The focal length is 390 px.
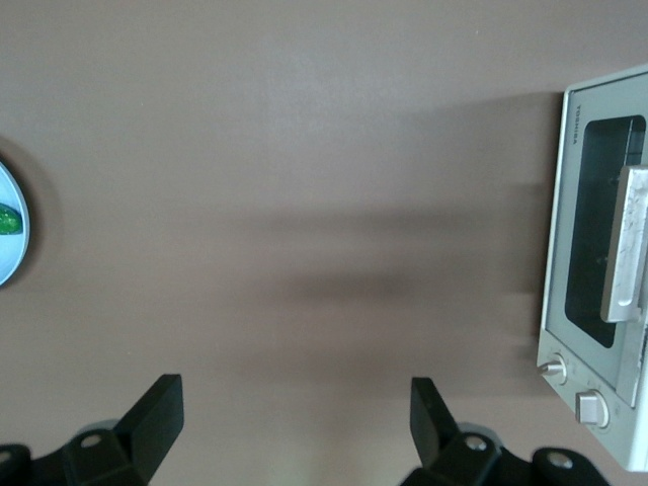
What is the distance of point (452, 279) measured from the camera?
533 millimetres

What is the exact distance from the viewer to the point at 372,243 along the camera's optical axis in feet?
1.721

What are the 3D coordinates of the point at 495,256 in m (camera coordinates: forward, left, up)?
(0.524, -0.225, -0.017)

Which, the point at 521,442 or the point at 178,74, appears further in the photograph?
the point at 521,442

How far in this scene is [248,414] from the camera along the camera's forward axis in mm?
590

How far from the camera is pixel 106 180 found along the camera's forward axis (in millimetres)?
515

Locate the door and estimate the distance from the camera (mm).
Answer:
(596, 263), 405 mm

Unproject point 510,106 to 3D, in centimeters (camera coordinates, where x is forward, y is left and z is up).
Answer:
(48.0, -22.6, 17.0)

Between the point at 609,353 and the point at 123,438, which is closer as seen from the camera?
the point at 123,438

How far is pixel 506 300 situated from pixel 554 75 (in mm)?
292

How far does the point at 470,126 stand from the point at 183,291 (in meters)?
0.441

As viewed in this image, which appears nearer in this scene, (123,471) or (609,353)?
(123,471)

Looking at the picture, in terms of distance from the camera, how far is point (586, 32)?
45.9 centimetres

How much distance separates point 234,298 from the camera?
54.8 cm

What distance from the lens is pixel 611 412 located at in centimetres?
37.7

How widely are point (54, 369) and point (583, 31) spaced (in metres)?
0.850

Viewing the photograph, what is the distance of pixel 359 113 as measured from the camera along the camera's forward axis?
48.8cm

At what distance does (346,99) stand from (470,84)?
0.500ft

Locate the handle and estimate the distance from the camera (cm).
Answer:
[627, 243], 32.0 cm
